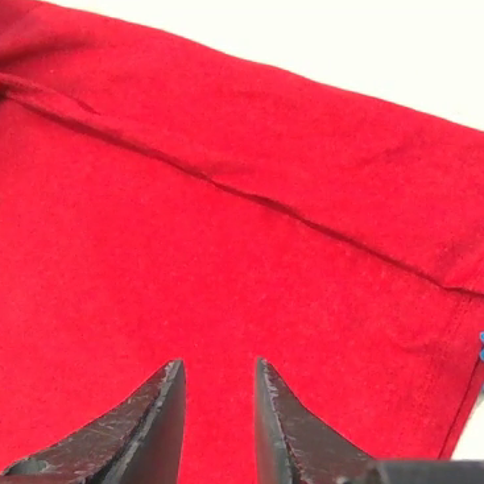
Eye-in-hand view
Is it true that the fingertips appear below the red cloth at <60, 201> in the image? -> yes
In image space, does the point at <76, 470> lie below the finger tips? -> yes
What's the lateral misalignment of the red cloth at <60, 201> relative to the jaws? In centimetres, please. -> left 12.4
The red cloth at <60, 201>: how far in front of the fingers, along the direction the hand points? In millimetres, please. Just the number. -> 218
